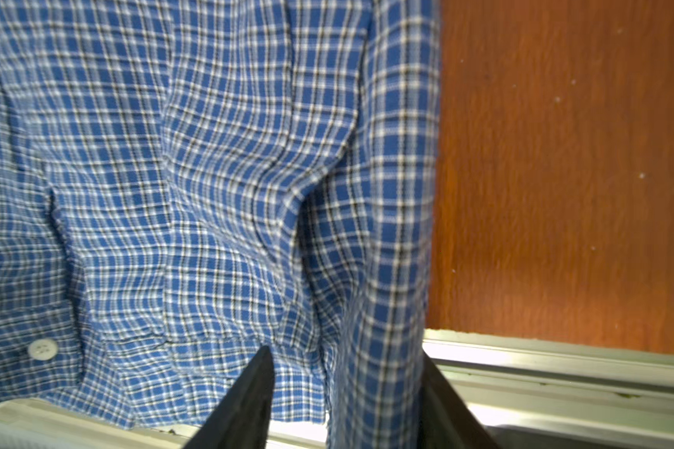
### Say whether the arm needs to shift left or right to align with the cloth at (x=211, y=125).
Left.

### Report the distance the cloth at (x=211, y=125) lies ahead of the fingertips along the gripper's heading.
3.9 centimeters.

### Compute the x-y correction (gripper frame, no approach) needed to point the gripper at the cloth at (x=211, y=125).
Left: 4.8 centimeters / up: 7.1 centimeters.

